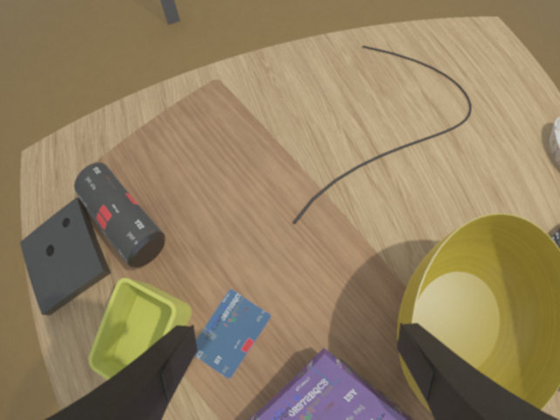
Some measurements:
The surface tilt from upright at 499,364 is 41 deg.
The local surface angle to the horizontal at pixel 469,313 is 0 deg.
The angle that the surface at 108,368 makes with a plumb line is 0 deg.
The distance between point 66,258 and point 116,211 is 0.107 meters.
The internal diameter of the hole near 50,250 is 0.015 meters.
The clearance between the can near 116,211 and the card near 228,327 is 0.088 meters.
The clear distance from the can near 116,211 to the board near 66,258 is 0.008 meters.
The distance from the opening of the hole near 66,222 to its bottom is 0.009 meters.
